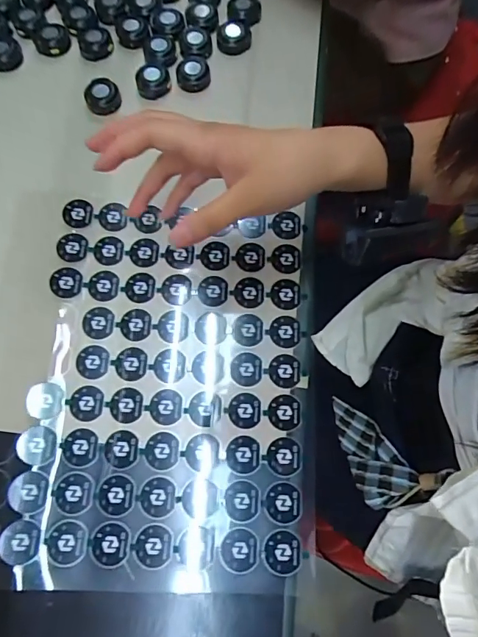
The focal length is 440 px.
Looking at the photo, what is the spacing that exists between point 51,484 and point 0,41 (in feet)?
1.234

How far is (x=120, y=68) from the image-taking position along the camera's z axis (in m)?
0.389

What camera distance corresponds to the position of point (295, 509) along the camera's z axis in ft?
0.935

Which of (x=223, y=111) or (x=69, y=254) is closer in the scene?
(x=69, y=254)

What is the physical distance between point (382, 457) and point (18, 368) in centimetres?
30.9

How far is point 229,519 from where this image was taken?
282 mm

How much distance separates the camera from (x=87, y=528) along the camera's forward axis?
0.280 metres

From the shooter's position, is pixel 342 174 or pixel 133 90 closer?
pixel 342 174

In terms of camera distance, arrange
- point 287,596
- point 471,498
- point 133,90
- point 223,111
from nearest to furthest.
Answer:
point 471,498, point 287,596, point 133,90, point 223,111

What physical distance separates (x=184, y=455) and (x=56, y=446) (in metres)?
0.086

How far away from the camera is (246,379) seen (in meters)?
0.309

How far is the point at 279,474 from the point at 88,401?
13.9 cm

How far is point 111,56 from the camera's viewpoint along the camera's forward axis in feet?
1.287

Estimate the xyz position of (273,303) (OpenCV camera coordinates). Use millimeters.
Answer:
(26, -11, 326)

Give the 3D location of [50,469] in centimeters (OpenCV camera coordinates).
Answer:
(-12.4, 10.0, 28.8)

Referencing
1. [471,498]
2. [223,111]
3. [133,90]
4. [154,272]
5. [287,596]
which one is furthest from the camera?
[223,111]

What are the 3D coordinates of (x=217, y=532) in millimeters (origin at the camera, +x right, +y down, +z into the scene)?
(-14, 138, 281)

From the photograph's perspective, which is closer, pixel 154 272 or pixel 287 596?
pixel 287 596

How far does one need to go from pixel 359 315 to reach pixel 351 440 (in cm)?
12.7

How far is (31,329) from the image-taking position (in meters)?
0.314

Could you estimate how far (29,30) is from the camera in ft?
1.286

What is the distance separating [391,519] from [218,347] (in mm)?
230

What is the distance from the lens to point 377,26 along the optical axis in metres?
0.510
